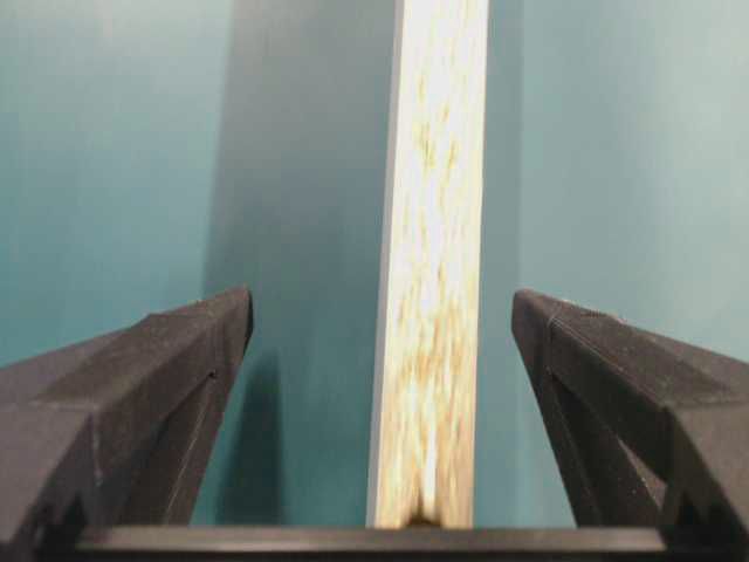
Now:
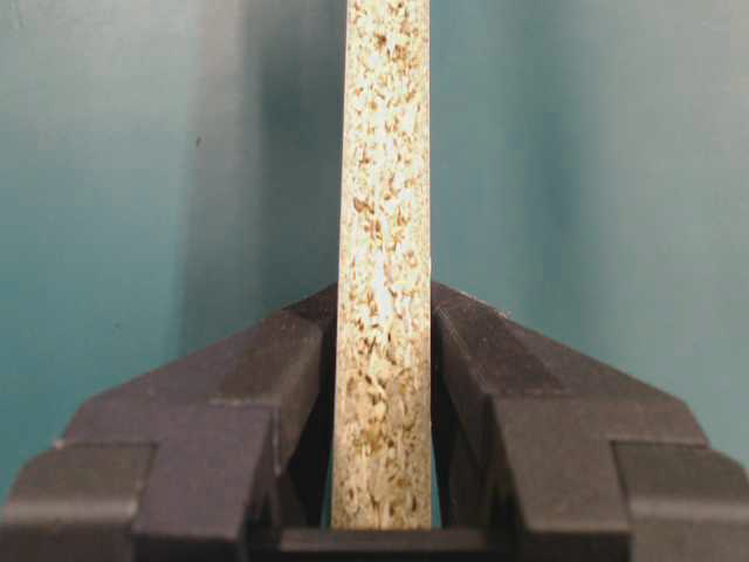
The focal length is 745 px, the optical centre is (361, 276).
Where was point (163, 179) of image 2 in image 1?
[206, 119]
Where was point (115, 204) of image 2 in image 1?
[158, 140]
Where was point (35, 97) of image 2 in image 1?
[82, 30]
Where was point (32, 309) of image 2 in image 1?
[72, 237]
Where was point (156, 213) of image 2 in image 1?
[198, 152]
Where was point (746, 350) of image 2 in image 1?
out of view
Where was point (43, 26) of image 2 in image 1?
out of view
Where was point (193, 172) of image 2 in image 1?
[236, 114]
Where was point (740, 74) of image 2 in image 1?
out of view
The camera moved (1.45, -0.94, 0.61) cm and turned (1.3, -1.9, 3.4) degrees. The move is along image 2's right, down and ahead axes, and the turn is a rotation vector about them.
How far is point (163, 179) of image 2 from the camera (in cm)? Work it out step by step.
In image 1: (206, 119)
Lens distortion: small
Corrected for the turn = (206, 119) rotated by (-1.3, 1.9, -3.4) degrees = (224, 146)
Parallax in x = 224 - 163 = 61 px
Pixels from centre = 224 - 361 = -137 px
Depth = (focal length × move right - pixels from centre × move ahead) / parallax = (745 × 1.45 - (-137) × 0.61) / 61 = (1080.25 - (-83.57)) / 61 = 1163.82 / 61 = 19.1 cm
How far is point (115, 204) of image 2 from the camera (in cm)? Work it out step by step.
In image 1: (158, 140)
Lens distortion: small
Corrected for the turn = (158, 140) rotated by (-1.3, 1.9, -3.4) degrees = (178, 170)
Parallax in x = 178 - 115 = 63 px
Pixels from centre = 178 - 361 = -183 px
Depth = (focal length × move right - pixels from centre × move ahead) / parallax = (745 × 1.45 - (-183) × 0.61) / 63 = (1080.25 - (-111.63)) / 63 = 1191.88 / 63 = 18.9 cm
